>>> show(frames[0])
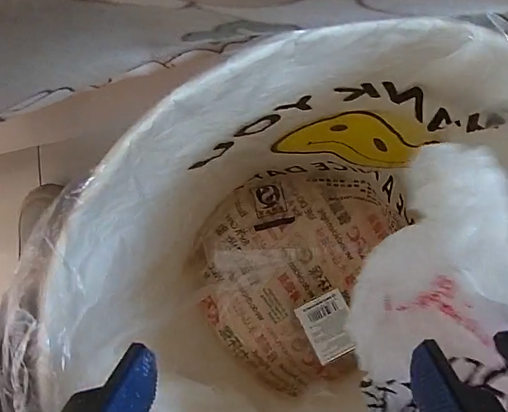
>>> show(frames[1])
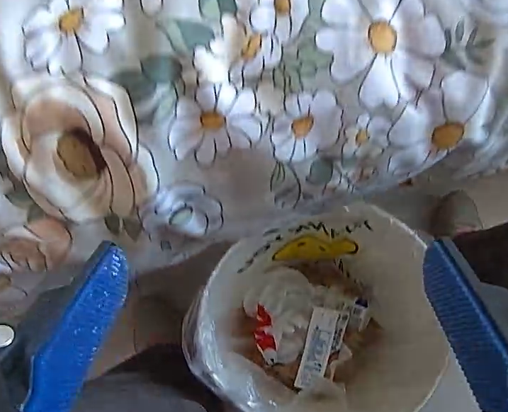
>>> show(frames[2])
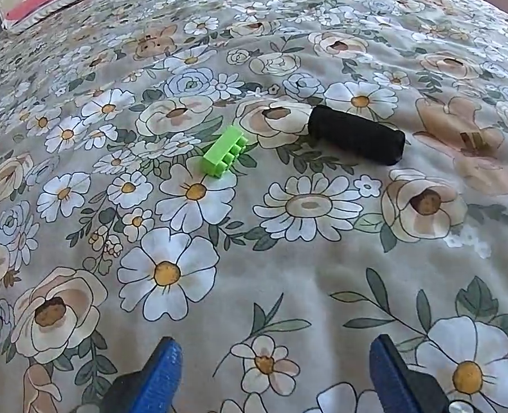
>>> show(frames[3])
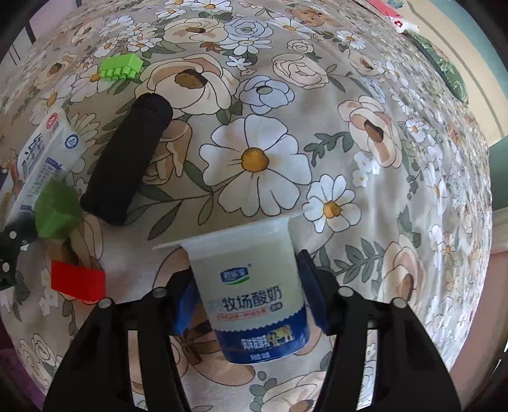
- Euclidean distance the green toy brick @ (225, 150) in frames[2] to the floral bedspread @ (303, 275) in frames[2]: 13.0 centimeters
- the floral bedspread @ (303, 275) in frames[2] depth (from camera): 22.3 centimeters
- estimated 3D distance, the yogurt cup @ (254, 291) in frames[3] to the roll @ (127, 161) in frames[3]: 9.5 centimeters
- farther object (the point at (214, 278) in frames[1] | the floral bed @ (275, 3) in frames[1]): The point at (214, 278) in frames[1]
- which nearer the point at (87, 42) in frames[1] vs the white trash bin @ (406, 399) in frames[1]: The point at (87, 42) in frames[1]
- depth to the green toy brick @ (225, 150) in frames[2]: 29.3 centimeters
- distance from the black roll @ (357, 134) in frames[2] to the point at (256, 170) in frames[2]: 9.2 centimeters
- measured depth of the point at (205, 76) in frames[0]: 12.5 centimeters
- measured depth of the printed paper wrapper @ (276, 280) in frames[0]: 37.8 centimeters
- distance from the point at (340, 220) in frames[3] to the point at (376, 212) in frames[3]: 4.2 centimeters
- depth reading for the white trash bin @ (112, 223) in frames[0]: 14.8 centimeters
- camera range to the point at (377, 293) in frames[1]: 56.1 centimeters
